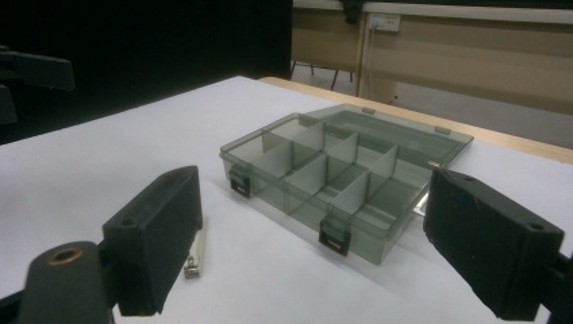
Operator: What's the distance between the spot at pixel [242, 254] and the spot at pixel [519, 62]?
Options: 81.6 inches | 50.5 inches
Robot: 50.5 inches
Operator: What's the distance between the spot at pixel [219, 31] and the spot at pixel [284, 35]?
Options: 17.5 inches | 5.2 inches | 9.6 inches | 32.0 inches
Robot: 17.5 inches
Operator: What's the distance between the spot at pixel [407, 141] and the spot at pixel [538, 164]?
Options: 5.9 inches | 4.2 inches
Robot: 5.9 inches
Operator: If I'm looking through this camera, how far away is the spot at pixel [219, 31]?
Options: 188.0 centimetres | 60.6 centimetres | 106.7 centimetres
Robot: 106.7 centimetres
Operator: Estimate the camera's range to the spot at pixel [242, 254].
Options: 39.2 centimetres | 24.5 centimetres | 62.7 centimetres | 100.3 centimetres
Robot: 24.5 centimetres
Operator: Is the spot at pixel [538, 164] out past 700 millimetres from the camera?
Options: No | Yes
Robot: No
